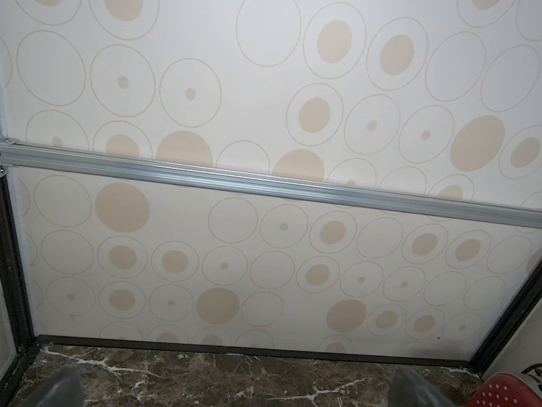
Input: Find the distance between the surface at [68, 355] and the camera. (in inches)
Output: 24.3 in
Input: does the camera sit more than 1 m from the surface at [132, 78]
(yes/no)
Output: no
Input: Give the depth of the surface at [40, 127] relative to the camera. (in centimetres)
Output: 48.8 cm
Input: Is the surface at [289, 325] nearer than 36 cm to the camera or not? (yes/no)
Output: no
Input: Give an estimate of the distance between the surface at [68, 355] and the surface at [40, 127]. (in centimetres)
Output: 45.6 cm
